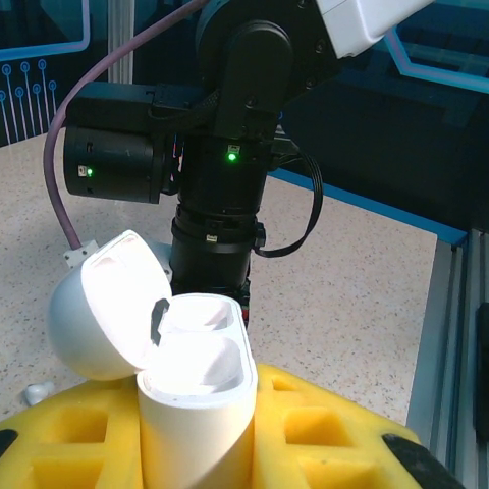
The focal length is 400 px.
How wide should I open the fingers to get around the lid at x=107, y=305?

20 mm, roughly.

